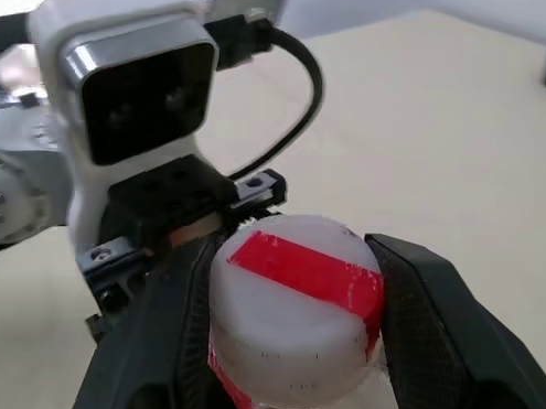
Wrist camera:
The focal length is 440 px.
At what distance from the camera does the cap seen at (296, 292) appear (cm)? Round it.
8cm.
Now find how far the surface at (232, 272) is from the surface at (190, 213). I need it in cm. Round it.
5cm.
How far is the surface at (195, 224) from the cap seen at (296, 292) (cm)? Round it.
6cm.
